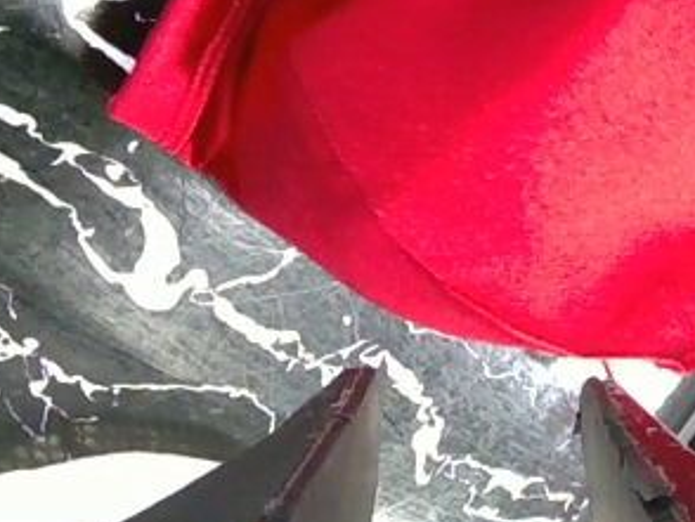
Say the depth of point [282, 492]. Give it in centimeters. Estimated at 9.4 centimeters.
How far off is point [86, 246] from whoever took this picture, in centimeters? Close to 22.5 centimeters.
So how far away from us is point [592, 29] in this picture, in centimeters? Roughly 14.4 centimeters from the viewpoint.
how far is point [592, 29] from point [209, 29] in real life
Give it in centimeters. Around 7.2 centimeters.
